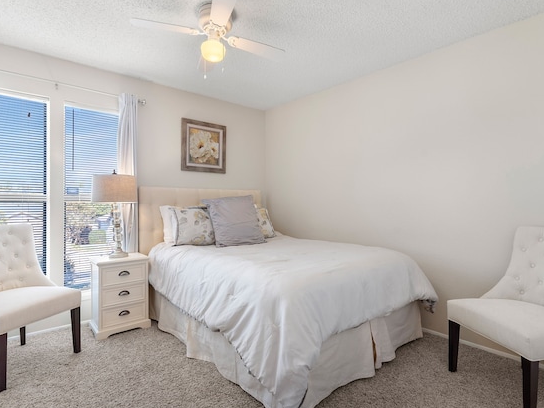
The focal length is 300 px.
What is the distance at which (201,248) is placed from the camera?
2.76 m

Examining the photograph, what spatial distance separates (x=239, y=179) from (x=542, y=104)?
314 centimetres

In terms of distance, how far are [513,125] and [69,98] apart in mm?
3877

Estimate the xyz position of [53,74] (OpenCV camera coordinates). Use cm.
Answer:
(-208, -123, 275)

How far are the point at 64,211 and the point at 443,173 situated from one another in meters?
3.56

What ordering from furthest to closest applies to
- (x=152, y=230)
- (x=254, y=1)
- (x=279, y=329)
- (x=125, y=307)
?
1. (x=152, y=230)
2. (x=125, y=307)
3. (x=254, y=1)
4. (x=279, y=329)

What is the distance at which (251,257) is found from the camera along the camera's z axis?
231 centimetres

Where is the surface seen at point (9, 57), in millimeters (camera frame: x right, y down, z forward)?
(-2316, -1293, 2536)

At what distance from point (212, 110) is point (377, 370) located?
335 centimetres

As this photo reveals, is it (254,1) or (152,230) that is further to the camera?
(152,230)

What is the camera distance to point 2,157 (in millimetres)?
2530

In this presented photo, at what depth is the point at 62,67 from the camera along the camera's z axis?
280 centimetres

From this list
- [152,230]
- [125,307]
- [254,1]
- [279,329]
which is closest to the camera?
[279,329]

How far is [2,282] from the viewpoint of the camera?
2.18 meters

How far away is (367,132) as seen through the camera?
10.8 feet

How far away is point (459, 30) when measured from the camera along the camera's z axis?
8.05ft

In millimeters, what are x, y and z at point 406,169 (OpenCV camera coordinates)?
(1302, -340, 2986)

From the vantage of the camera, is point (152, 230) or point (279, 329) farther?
point (152, 230)

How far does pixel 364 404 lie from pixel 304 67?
285 cm

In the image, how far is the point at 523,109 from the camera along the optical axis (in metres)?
2.34

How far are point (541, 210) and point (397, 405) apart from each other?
1732 millimetres

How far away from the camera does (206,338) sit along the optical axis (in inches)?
85.7

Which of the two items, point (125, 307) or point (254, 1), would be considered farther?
point (125, 307)
